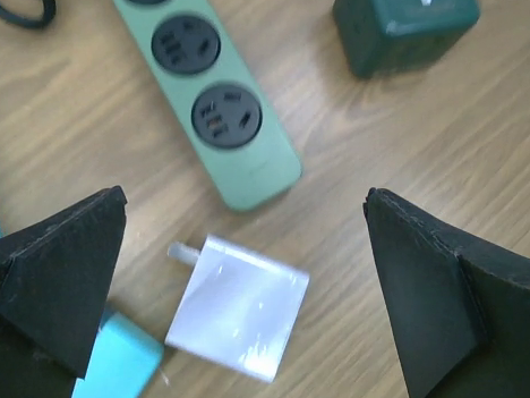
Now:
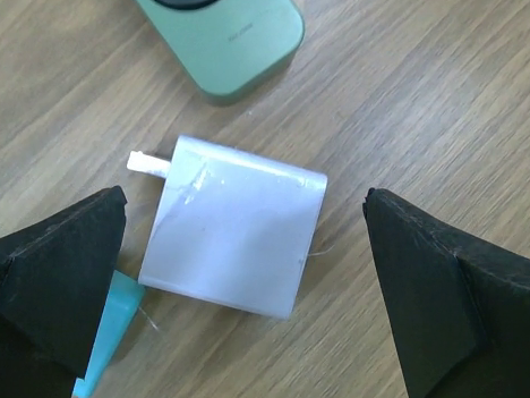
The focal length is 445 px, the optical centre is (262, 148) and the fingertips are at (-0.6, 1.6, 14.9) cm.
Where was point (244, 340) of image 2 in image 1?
out of view
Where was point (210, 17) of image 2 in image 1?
[238, 155]
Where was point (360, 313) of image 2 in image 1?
[327, 388]
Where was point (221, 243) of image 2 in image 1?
[228, 318]
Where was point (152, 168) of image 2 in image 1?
[183, 256]
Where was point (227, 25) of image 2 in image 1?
[249, 161]
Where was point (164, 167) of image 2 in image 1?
[192, 256]
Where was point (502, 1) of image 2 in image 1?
[445, 159]
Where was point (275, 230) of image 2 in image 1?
[268, 310]
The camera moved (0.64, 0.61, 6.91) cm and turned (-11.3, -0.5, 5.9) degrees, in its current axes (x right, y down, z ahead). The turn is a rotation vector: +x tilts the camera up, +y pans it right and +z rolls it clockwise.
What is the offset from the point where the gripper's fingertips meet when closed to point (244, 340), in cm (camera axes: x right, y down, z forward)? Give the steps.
Same point in image 1: out of view, so can't triangulate
Estimated depth ≈ 18.0 cm
Right of the camera = (x - centre x) * depth / focal length = (244 - 262) * 18.0 / 445 = -0.7 cm
Down from the camera = (y - centre y) * depth / focal length = (340 - 148) * 18.0 / 445 = 7.8 cm
From the fingertips = (right, down, depth) - fingertips = (-0.7, 7.8, 18.0) - (-0.6, 1.6, 14.9) = (-0.1, 6.2, 3.1) cm
Would the fingertips close on that exact spot? no
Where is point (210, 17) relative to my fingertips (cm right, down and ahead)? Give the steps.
Same point in image 1: (238, 155)
Lens distortion: small
With the camera's turn undone = (238, 155) rotated by (11.3, 0.5, -5.9) degrees = (238, 69)
Shift in y = 69 - 17 = 52 px
Pixels from centre = 69 - 148 = -79 px
Depth = (focal length * move down - pixels from centre * move ahead) / shift = (445 * 0.61 - (-79) * 6.91) / 52 = (271.45 - (-545.89)) / 52 = 817.34 / 52 = 15.7 cm
Right of the camera = (x - centre x) * depth / focal length = (210 - 262) * 15.7 / 445 = -1.8 cm
Down from the camera = (y - centre y) * depth / focal length = (17 - 148) * 15.7 / 445 = -4.6 cm
From the fingertips = (right, down, depth) - fingertips = (-1.8, -4.6, 15.7) - (-0.6, 1.6, 14.9) = (-1.2, -6.2, 0.8) cm
Would the fingertips close on that exact spot? no
